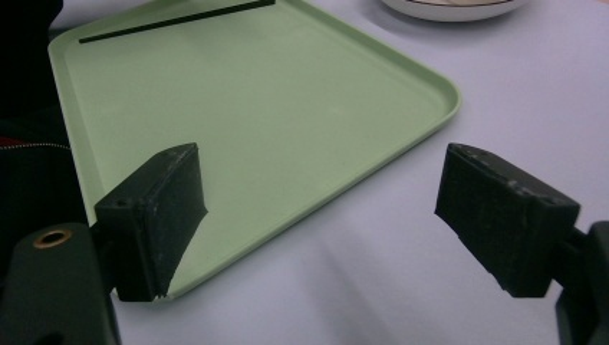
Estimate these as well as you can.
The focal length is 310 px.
Measure how much further back the spot at pixel (x=394, y=213) is relative to the spot at pixel (x=402, y=288). (in centimetres) Leave out the unit. 2.8
Range to the spot at pixel (x=451, y=266)? (in centimetres) Leave out the unit. 16.0
The spot at pixel (x=451, y=266) from the spot at pixel (x=221, y=239), distance? (in centimetres) Leave out the unit. 12.7
Where along the depth axis is the spot at pixel (x=219, y=302), counting from the camera? (in centimetres) Leave out the unit. 16.2
Depth estimate for the spot at pixel (x=441, y=239), please. (in centimetres) Leave out the unit. 17.0
